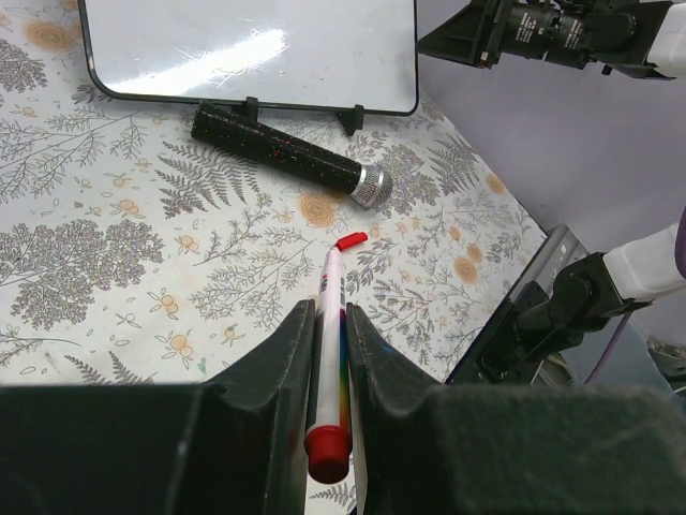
Along the camera's viewing axis, the spot at (x=97, y=19) is 37.2 cm out.
The spot at (x=79, y=229) has a depth from the camera of 33.9 cm.
Of the two, the spot at (x=182, y=281) and the spot at (x=324, y=229), the farther is the spot at (x=324, y=229).
The distance between the lens and the spot at (x=488, y=377) is 48.7 cm.
The depth of the spot at (x=362, y=250) is 48.1 cm.
Seen from the camera, the spot at (x=474, y=28) lies at a depth of 50.3 cm.
The segment joining the spot at (x=474, y=28) and the spot at (x=488, y=377) has a length of 41.6 cm.
The spot at (x=362, y=250) and the spot at (x=97, y=19) sit about 33.7 cm from each other.
